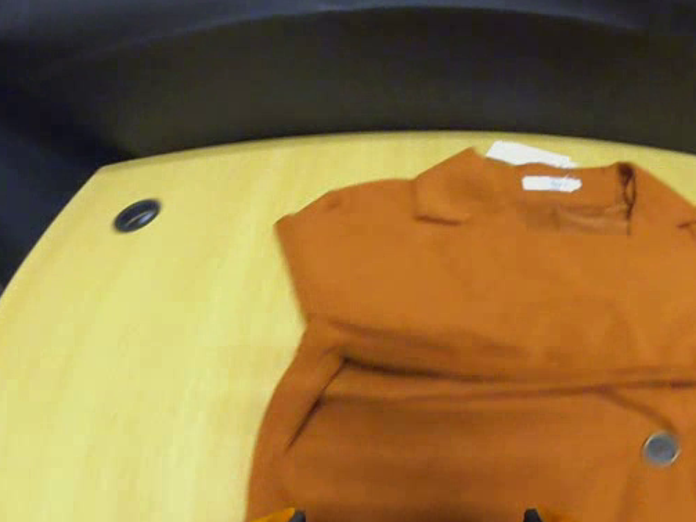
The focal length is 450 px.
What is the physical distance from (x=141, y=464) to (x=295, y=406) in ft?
0.360

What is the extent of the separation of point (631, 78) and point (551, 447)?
1.321 ft

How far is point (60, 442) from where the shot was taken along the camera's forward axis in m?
0.243

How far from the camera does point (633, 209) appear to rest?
1.072 ft

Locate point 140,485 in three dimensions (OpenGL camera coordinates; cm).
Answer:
(-13.3, -14.1, -21.3)

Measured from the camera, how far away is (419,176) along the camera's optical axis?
1.273 feet

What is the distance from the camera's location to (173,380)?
0.271 metres

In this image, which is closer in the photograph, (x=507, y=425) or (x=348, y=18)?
(x=507, y=425)

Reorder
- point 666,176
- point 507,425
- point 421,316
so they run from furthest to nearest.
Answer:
point 666,176, point 421,316, point 507,425

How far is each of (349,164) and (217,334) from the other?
0.237 m

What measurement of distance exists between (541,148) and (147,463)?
466 mm

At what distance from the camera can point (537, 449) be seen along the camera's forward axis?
194 millimetres

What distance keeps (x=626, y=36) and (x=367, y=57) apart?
239 mm

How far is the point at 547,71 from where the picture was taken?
0.362m

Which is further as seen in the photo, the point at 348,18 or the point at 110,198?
the point at 110,198

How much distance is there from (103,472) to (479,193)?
373mm

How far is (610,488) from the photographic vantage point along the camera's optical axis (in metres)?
0.170

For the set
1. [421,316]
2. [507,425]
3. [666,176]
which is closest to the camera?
[507,425]

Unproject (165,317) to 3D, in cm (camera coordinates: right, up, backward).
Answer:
(-14.0, -4.2, -31.5)

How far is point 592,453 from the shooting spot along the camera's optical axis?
7.29 inches

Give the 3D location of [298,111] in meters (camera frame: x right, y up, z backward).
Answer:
(-0.057, 0.180, -0.443)

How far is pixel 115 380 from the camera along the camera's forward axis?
277 millimetres
